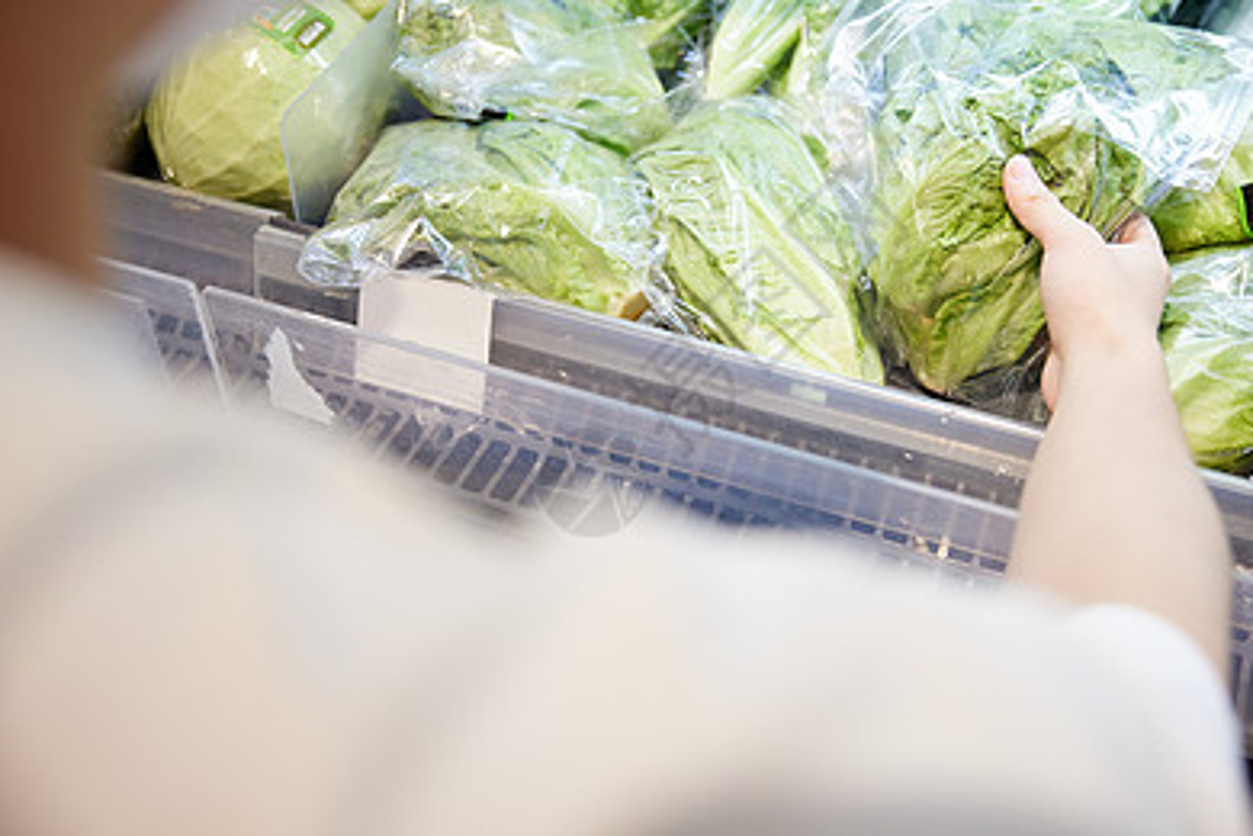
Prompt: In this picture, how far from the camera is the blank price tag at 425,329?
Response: Around 108.2 centimeters.

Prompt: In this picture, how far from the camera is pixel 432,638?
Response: Around 63.1 centimeters.

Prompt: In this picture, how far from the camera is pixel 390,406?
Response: Around 104.9 centimeters.

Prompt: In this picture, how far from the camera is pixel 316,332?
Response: Around 104.0 centimeters.

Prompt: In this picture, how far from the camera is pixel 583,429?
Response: Around 101.4 centimeters.

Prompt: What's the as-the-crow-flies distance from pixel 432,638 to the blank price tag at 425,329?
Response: Somewhere around 47.0 centimeters.

